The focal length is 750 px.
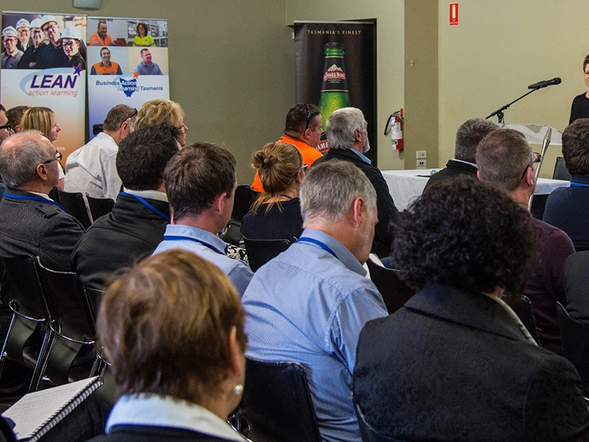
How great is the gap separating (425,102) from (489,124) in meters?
4.41

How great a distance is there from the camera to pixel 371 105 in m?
8.57

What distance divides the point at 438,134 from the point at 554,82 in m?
2.16

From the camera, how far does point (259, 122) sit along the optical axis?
30.3 feet

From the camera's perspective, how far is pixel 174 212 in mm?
2409

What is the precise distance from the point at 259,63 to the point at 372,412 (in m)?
8.03

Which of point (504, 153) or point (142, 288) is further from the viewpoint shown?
point (504, 153)

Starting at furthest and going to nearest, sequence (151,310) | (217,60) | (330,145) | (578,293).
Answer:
(217,60) > (330,145) > (578,293) > (151,310)

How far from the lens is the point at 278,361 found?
166cm

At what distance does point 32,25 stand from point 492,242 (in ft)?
22.1

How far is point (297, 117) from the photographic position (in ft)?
18.2

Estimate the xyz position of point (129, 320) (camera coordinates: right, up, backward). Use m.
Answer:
(-0.20, -0.12, -0.92)

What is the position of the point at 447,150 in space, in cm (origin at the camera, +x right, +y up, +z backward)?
(169, 77, -839)

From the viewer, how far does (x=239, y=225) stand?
5307 millimetres

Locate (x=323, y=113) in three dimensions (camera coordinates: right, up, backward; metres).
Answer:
(0.32, 1.17, -8.22)

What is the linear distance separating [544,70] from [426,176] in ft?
7.06

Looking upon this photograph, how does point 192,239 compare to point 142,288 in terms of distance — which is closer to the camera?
point 142,288

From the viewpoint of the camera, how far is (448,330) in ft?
4.63

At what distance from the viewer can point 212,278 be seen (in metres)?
0.97

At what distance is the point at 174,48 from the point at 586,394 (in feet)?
23.7

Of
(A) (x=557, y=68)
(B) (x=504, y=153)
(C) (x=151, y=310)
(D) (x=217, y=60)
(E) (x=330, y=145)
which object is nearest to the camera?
(C) (x=151, y=310)

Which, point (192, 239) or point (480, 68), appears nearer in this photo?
point (192, 239)

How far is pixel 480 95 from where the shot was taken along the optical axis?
7949 mm
